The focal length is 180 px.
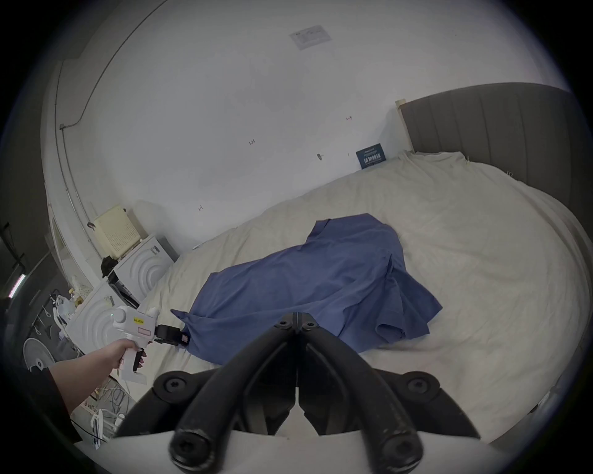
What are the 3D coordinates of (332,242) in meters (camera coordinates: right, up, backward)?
(0.093, -0.014, -0.444)

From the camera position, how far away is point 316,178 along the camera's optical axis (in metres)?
1.086

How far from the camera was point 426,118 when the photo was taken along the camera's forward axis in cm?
53.8

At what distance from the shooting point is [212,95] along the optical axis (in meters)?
0.833

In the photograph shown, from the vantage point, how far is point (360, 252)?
0.364 meters

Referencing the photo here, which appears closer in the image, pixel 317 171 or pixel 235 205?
pixel 317 171

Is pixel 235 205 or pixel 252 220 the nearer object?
pixel 252 220

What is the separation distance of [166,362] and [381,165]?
1267mm

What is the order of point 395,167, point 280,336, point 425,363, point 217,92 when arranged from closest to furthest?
point 280,336 → point 425,363 → point 395,167 → point 217,92

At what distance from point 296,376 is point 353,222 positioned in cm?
43.8

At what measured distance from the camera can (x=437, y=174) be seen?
0.455 metres

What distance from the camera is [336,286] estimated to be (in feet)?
1.062

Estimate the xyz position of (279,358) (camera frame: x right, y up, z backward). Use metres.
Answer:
(-0.008, -0.058, -0.071)

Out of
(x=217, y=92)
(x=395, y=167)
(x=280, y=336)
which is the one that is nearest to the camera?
(x=280, y=336)

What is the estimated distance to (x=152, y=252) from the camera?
4.040 ft

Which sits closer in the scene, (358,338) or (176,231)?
(358,338)

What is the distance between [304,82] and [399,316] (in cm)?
119.3

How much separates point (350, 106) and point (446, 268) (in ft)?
3.412

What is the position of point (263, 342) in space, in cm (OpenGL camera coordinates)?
(-1.5, -5.0, -7.3)

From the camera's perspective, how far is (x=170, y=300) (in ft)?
2.183

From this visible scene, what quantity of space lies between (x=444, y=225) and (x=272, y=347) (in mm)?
420

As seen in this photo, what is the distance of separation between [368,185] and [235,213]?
95.5 centimetres

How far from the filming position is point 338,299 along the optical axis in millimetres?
268
